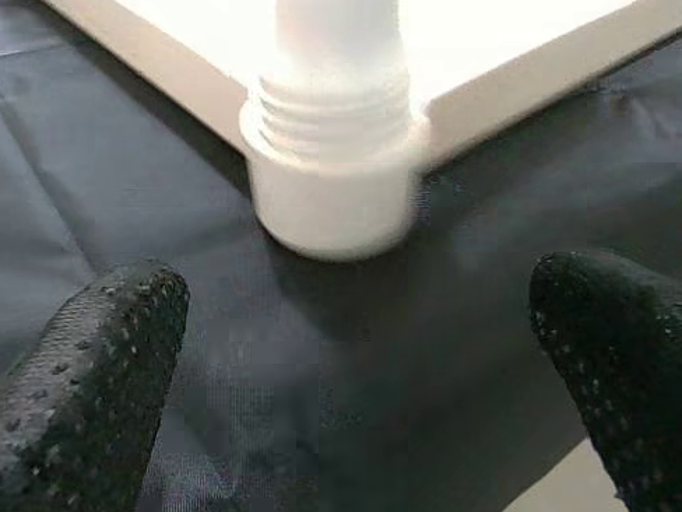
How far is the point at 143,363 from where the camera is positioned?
7.7cm

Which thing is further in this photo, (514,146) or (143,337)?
(514,146)

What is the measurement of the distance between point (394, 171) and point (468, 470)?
0.083 metres

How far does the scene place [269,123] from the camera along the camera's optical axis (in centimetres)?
14.5

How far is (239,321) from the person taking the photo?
155mm

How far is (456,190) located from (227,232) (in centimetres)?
8.0

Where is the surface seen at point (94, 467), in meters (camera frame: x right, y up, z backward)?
(-0.028, -0.024, -0.063)

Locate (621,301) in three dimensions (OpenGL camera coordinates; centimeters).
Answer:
(3.9, -0.6, -7.9)

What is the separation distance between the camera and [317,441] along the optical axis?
0.135m

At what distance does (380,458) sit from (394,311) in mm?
40

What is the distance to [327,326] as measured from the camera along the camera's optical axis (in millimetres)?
155

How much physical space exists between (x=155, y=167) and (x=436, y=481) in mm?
142

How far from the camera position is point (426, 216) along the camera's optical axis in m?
0.187

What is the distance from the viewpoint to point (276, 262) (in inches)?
6.73

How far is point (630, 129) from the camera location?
22.5 cm

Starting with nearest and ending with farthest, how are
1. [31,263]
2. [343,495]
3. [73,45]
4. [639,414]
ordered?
[639,414] < [343,495] < [31,263] < [73,45]

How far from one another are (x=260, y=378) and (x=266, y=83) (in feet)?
0.244

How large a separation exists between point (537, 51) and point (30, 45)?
0.816 feet

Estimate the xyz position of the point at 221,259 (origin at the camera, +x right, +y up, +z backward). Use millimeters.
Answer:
(-37, -1, -172)

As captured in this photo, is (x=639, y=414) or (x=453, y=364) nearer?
(x=639, y=414)

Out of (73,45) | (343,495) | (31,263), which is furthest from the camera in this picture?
(73,45)

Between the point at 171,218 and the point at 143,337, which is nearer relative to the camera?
the point at 143,337

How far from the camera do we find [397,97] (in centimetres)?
13.8
